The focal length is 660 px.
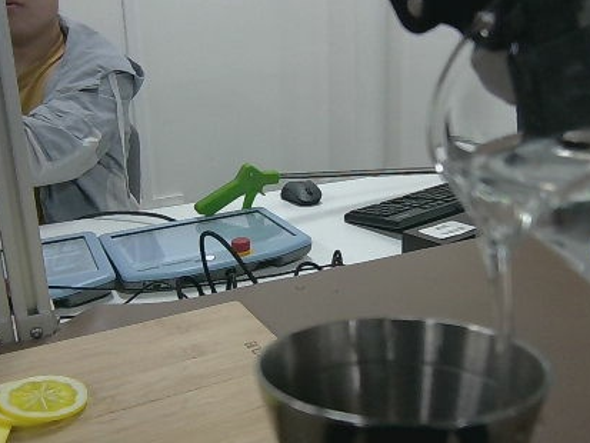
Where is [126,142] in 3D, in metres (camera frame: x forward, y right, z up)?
(1.428, -0.354, 0.167)

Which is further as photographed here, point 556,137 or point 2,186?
point 2,186

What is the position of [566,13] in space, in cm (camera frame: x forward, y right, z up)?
(10.6, 4.4, 3.4)

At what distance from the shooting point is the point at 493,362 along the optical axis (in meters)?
0.19

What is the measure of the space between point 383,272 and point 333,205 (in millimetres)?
623

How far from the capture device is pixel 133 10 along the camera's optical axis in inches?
97.22

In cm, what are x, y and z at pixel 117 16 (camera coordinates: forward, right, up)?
(244.6, -63.6, 73.9)

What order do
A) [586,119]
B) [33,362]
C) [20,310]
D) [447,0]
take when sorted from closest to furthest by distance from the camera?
[586,119] < [447,0] < [33,362] < [20,310]

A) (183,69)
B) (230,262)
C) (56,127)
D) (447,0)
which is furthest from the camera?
(183,69)

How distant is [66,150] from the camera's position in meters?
1.28

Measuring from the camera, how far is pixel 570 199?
105 mm

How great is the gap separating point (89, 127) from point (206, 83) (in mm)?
1385

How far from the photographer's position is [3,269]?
1.883 ft

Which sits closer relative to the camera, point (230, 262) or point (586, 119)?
point (586, 119)

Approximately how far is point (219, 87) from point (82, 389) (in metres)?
2.31

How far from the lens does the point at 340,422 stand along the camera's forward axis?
0.15 meters

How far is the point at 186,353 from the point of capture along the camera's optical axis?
53.8 cm

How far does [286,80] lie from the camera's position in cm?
280.7

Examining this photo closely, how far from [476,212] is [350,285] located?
0.57 m

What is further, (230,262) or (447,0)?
(230,262)

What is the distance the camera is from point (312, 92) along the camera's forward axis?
9.406 ft

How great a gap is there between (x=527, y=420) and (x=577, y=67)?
0.09 metres

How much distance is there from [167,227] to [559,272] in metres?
0.67
